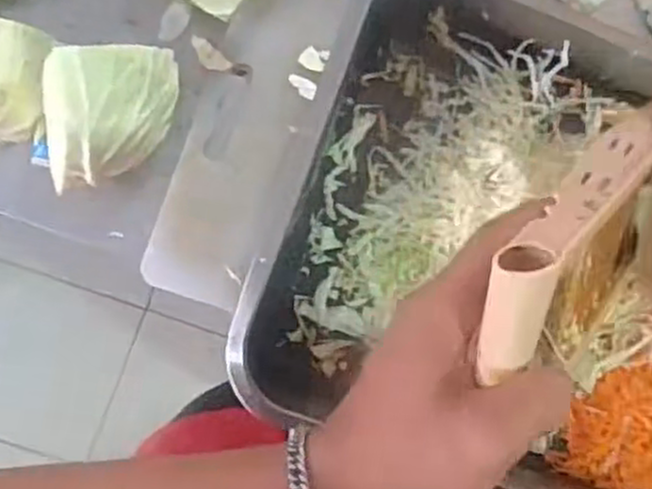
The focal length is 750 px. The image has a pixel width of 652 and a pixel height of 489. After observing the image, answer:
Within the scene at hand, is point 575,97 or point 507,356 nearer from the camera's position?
point 507,356

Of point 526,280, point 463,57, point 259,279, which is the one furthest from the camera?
point 463,57

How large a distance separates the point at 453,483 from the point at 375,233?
12.19 inches

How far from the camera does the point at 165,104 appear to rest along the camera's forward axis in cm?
57.2

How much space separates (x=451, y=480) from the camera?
0.274 meters

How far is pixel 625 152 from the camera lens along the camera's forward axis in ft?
1.143

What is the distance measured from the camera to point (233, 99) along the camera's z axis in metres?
0.580

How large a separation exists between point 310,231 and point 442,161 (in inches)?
4.43

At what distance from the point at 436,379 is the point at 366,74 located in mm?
331

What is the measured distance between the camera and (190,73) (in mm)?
574

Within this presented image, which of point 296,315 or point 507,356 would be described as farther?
point 296,315

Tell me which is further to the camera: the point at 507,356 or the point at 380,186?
the point at 380,186

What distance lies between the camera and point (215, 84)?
57.8cm

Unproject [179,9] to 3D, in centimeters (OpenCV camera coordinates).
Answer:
(-10.8, -17.7, 57.2)

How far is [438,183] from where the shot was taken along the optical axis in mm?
552

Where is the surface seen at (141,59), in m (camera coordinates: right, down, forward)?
(-0.132, -0.135, 0.558)

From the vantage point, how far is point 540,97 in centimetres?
56.5

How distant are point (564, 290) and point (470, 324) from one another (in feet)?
0.181

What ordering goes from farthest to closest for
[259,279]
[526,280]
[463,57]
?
[463,57]
[259,279]
[526,280]

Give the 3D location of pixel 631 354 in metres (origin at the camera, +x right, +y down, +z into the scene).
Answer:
(0.238, 0.086, 0.563)

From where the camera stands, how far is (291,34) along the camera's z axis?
0.575m

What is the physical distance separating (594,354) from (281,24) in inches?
13.83

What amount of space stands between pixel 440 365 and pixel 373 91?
1.066ft
